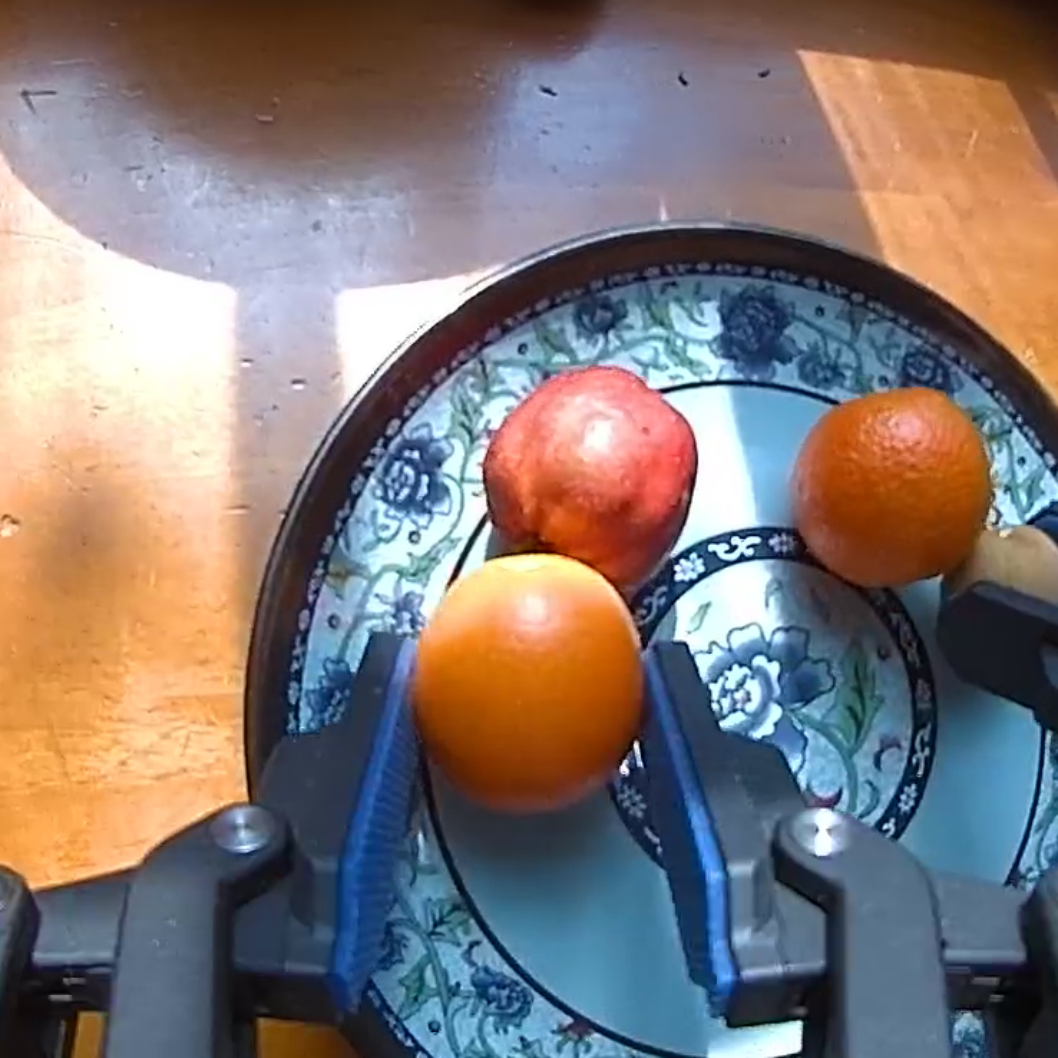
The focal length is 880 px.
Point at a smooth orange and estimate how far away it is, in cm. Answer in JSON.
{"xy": [528, 684], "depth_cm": 10.5}
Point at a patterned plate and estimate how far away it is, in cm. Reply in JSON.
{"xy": [536, 1008], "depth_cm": 11.4}
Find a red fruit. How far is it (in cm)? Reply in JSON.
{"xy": [592, 463], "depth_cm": 12.2}
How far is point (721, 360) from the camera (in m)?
0.165
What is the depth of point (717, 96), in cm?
20.7
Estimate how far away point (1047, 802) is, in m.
0.143
